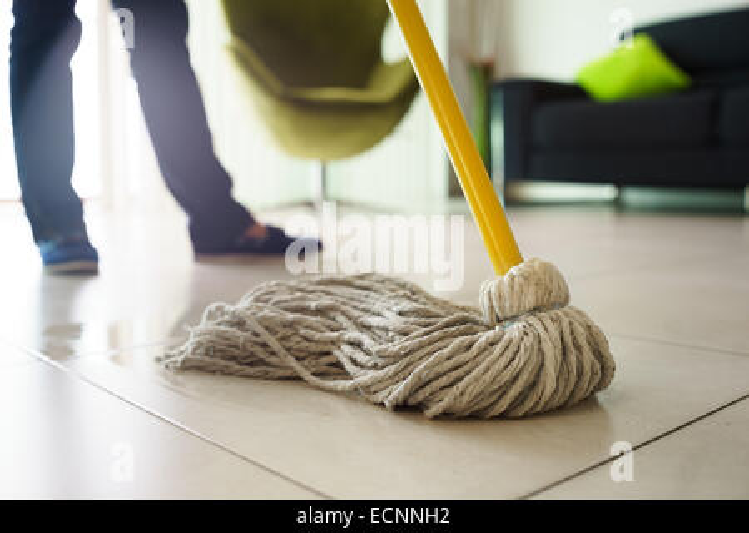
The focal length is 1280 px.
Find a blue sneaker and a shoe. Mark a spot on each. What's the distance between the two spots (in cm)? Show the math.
Blue sneaker: pixel (69, 257), depth: about 269.1 cm
Shoe: pixel (262, 245), depth: about 292.5 cm
Difference in the image plane: about 38.5 cm
Depth difference = 292.5 - 269.1 = 23.4 cm
Straight-line distance = sqrt(difference in the image plane^2 + depth difference^2) = sqrt(38.5^2 + 23.4^2) = 45.1 cm
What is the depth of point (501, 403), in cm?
172.1
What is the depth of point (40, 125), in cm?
269.2
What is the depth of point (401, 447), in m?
1.666
